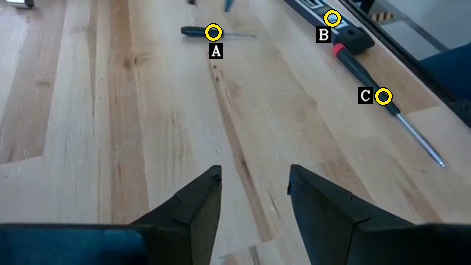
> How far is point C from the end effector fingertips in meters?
0.212
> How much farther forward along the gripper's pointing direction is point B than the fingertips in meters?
0.259
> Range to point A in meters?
0.312
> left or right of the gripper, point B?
right
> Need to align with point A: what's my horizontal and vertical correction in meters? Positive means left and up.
[0.042, 0.074]
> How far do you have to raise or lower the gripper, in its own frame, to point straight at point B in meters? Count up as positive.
0.094
